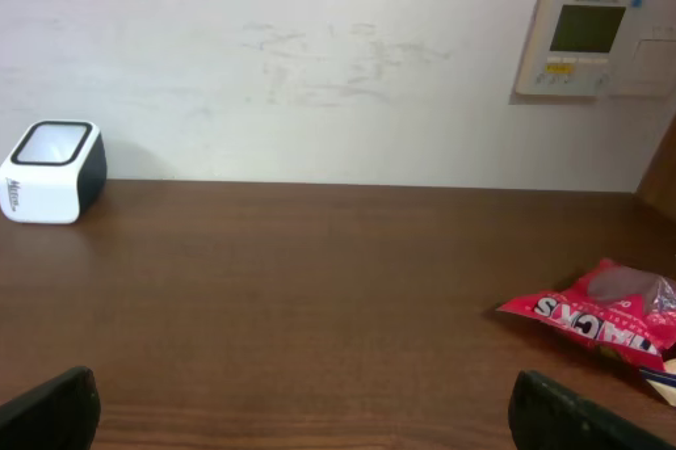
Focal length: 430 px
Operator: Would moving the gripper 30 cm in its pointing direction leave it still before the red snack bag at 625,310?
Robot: No.
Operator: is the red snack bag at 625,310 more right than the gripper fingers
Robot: Yes.
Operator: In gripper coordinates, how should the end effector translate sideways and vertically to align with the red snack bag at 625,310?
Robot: Right by 24.8 cm; down by 11.7 cm.
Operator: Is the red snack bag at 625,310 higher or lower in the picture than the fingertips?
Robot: Higher.
